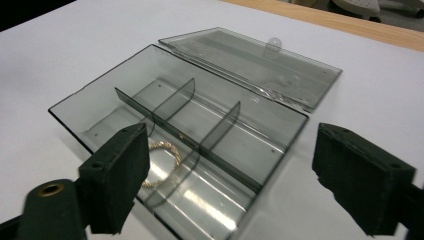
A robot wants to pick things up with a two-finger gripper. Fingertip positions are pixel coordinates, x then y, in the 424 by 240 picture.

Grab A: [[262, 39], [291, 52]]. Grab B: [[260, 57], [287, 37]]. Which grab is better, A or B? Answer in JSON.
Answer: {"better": "A", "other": "blocked"}

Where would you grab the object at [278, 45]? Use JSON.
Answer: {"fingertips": [[263, 55], [282, 38]]}

